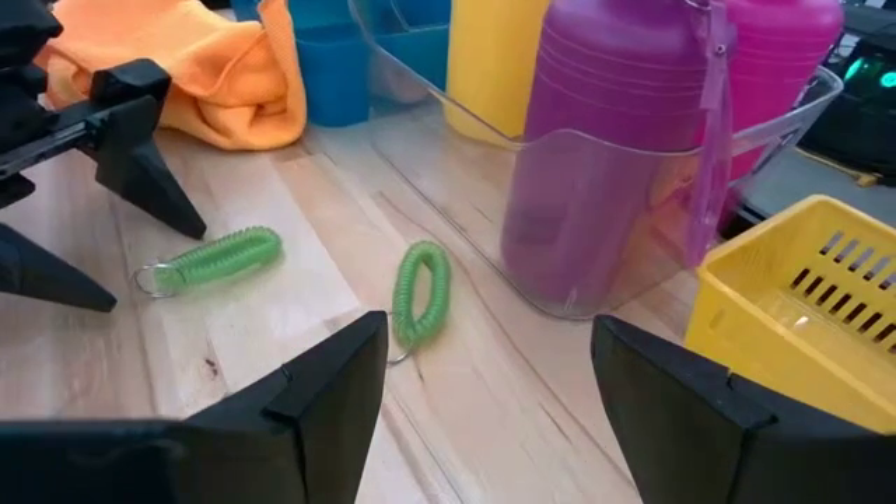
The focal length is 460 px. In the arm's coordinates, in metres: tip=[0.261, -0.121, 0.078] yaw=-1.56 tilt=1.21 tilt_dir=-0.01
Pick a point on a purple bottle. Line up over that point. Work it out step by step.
Purple bottle: pixel (604, 154)
Going straight down, the gripper lands at: (460, 493)
Error right in the picture ≈ 0.044 m
Error up in the picture ≈ 0.076 m
Picture right, in the arm's axes = (cos(yaw), sin(yaw)) = (cos(-1.56), sin(-1.56)) = (0.011, -1.000)
Picture up, in the arm's axes = (-sin(yaw), cos(yaw)) = (1.000, 0.011)
Move = error right * picture right + error up * picture up = 0.044 * (0.011, -1.000) + 0.076 * (1.000, 0.011) = (0.076, -0.043) m
Goal = tip + move = (0.261, -0.121) + (0.076, -0.043) = (0.337, -0.164) m
Distance to move = sqrt(0.076^2 + (-0.043)^2) = 0.087 m
Lined up before moving (within 0.02 m)? 0.087 >= 0.02, so no
